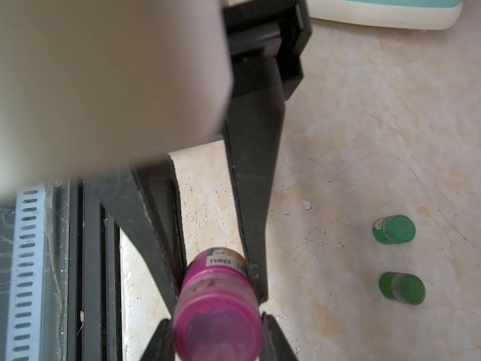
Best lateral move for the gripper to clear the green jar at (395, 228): left.
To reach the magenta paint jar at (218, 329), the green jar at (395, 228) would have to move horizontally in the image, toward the left.
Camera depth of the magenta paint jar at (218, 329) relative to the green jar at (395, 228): closer.
